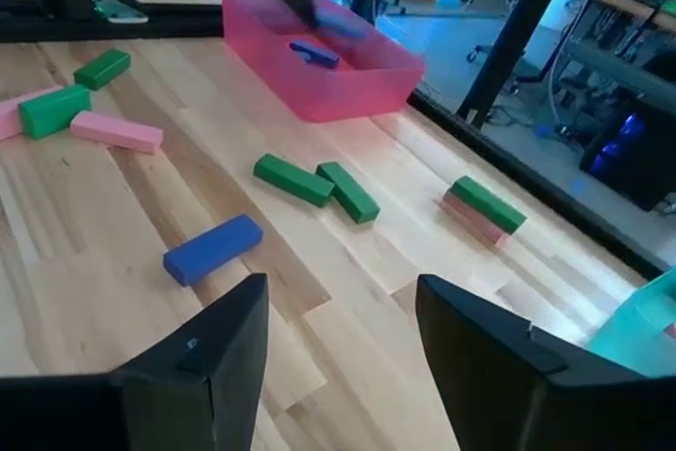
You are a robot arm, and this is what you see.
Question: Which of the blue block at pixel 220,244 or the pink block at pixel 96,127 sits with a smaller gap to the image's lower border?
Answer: the blue block

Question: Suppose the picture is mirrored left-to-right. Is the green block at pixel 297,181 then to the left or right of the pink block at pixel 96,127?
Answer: left

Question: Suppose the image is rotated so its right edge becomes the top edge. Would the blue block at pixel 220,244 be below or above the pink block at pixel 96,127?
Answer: above

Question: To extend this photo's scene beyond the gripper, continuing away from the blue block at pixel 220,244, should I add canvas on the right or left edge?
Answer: right

